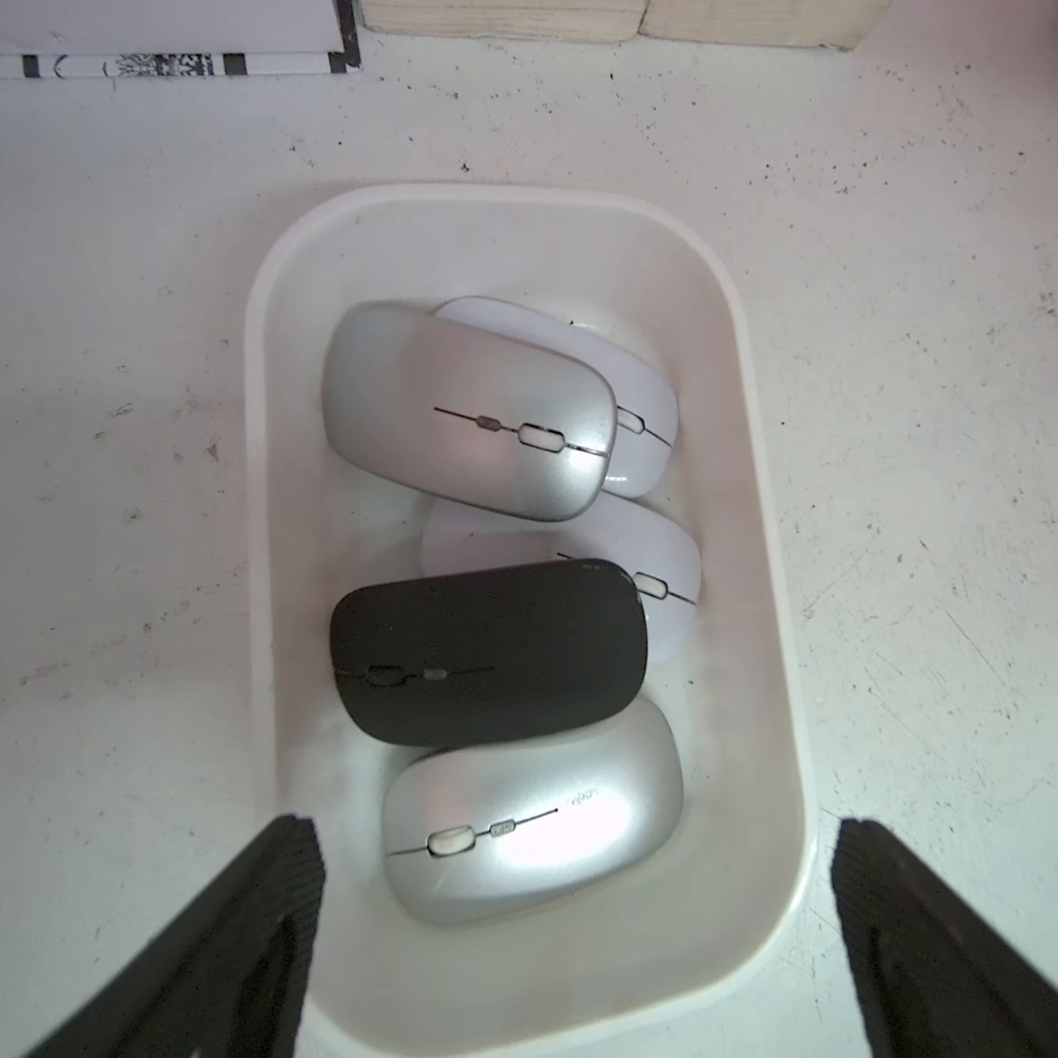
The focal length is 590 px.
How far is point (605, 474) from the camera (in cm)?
21.3
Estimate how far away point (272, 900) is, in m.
0.078
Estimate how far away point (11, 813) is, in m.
0.198
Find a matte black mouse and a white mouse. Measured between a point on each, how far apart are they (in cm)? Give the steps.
Matte black mouse: at (497, 655), depth ≈ 20.0 cm
White mouse: at (644, 394), depth ≈ 24.2 cm
Offset in the image plane ≈ 10.5 cm
Depth offset = 24.2 - 20.0 = 4.2 cm
Straight-line distance = √(offset in the image plane² + depth offset²) = √(10.5² + 4.2²) = 11.3 cm
